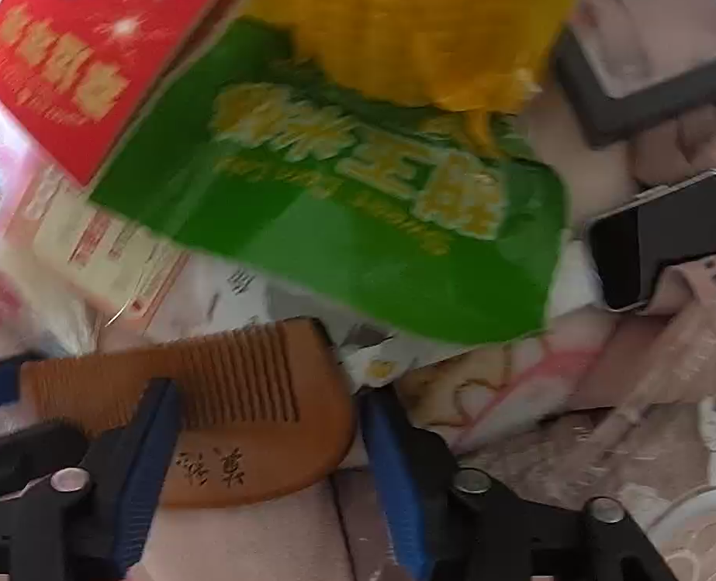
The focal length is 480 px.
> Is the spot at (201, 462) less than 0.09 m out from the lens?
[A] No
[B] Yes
A
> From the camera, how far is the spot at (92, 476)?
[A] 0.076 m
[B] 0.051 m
A
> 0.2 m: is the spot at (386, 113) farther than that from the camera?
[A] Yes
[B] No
B
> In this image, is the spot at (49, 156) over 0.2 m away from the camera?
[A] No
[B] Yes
A
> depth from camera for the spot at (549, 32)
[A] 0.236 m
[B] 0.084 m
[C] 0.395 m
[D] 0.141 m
B
